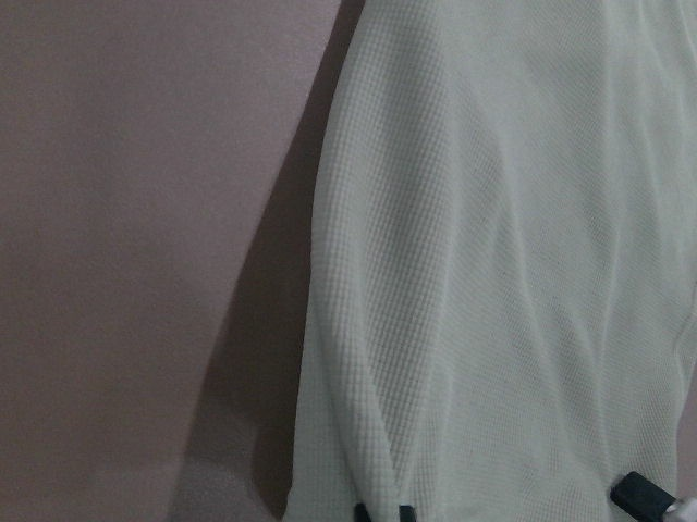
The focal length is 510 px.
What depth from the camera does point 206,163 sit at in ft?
0.52

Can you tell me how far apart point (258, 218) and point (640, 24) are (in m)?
0.27

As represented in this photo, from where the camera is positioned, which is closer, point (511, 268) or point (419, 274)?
point (419, 274)

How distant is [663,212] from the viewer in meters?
0.33

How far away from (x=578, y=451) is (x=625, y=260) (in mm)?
114

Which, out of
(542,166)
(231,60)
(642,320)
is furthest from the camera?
(642,320)

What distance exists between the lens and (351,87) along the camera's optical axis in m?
0.17

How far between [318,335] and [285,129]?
70mm

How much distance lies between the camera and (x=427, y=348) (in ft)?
0.56

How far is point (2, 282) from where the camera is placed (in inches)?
5.07

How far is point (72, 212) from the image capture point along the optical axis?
13.7cm

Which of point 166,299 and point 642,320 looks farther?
point 642,320

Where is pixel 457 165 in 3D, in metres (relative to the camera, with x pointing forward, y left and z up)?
(0.196, -0.042, 0.038)

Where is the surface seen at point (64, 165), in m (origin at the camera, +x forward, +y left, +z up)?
(0.136, 0.076, 0.026)

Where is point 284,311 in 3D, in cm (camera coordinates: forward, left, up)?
(17.5, 2.2, -1.6)

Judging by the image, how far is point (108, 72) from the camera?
0.14 meters

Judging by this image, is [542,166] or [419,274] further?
[542,166]

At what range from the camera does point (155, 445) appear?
0.498 feet

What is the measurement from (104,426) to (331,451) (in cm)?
6.6

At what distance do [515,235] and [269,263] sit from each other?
119mm

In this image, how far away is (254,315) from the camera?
0.17 m

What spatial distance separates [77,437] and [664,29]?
0.38 metres

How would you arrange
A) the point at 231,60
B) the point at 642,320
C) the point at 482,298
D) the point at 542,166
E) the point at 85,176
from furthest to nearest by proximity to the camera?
the point at 642,320 > the point at 542,166 > the point at 482,298 > the point at 231,60 > the point at 85,176
